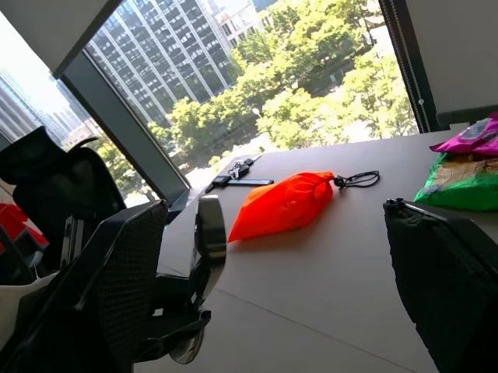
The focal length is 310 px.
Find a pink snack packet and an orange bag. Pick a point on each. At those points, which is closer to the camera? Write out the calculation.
Pink snack packet: at (478, 139), depth ≈ 38.8 cm
Orange bag: at (282, 206), depth ≈ 49.7 cm
Depths: 38.8 < 49.7
Closer to the camera: pink snack packet
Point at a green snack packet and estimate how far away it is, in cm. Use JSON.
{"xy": [462, 182], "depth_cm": 36.1}
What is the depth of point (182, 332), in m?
0.165
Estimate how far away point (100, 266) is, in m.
0.062
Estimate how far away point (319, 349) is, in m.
0.329
